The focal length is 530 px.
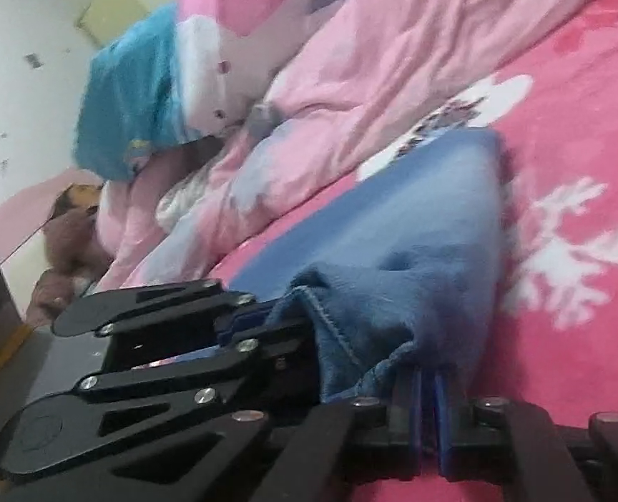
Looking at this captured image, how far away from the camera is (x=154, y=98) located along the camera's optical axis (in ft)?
3.155

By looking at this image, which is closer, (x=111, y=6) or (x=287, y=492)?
(x=287, y=492)

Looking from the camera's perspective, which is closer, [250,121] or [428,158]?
[428,158]

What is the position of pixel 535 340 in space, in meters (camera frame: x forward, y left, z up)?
(0.178, -0.080, -0.033)

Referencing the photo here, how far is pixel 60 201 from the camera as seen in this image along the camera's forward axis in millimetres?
1495

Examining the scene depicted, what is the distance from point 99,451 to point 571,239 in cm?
19.4

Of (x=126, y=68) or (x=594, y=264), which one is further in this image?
(x=126, y=68)

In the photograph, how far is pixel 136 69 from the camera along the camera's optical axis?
0.941 metres

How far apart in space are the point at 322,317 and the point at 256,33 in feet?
2.424

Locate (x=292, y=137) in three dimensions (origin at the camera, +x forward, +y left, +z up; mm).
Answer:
(777, 26, 165)

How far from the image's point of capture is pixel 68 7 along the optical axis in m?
2.434

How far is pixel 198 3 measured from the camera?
0.830 m

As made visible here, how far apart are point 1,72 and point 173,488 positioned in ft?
7.835

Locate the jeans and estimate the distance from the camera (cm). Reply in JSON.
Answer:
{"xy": [410, 212], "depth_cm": 24.3}

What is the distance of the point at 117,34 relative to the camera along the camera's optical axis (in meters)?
2.380

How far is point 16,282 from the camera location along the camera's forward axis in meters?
1.427

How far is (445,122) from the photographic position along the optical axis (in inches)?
20.51

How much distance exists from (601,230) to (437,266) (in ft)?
0.227
